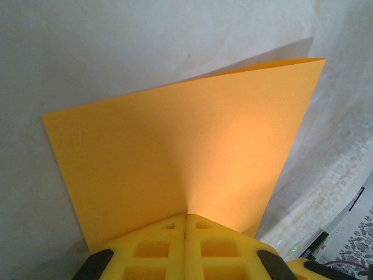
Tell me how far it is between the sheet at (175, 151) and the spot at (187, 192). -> Approx. 2.1 centimeters
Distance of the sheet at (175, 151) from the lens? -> Approx. 7.0 centimeters
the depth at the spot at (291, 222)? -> Approx. 23.0 centimeters
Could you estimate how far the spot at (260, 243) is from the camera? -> Approx. 6.8 centimeters
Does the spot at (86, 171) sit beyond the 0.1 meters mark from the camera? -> No
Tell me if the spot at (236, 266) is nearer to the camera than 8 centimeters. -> Yes
